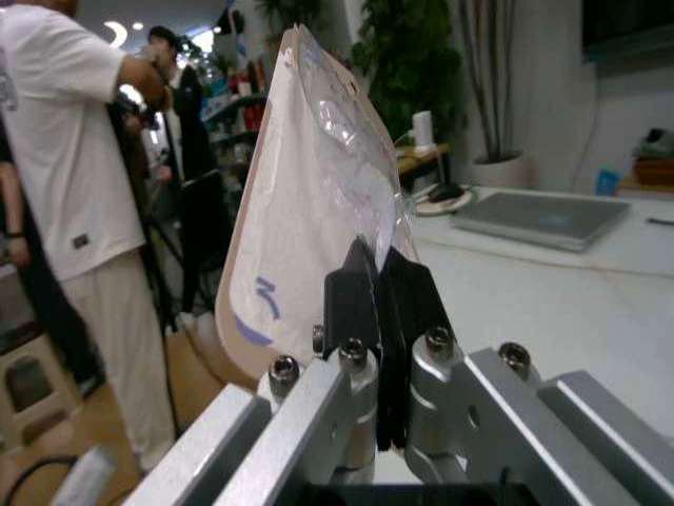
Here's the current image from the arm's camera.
**Question:** What's the depth of point column 94, row 419 in this frame (centimetres)?
**Answer:** Maybe 188.2 centimeters.

**Question:** Can you tell how far the flat plastic packet at pixel column 305, row 201 is from the camera (centimetres)?
**Answer:** It's roughly 14.8 centimeters from the lens.

**Question:** Is distance camera to point column 440, row 25 smaller than 100 centimeters? Write 1 for yes and 0 for no.
**Answer:** 0

**Question:** For my depth test, please say which of point column 54, row 203 and point column 440, row 238 is the farther object.
**Answer:** Point column 54, row 203 is further away.

**Question:** Depth comparison between point column 136, row 373 and point column 72, row 63: which is farther?
**Answer:** I'd go with point column 136, row 373.

**Question:** How far off is point column 54, row 203 from the flat plastic packet at pixel column 305, row 201 (centimetres)?
**Answer:** ~128.8 centimeters

**Question:** Checking: how far is point column 50, row 128 from my camera right now (centimetres)?
**Answer:** 103.3 centimeters or so.

**Question:** Let me check the distance from point column 440, row 238 to point column 50, row 128. [centimetres]
**Answer:** About 117.8 centimeters, straight-line.

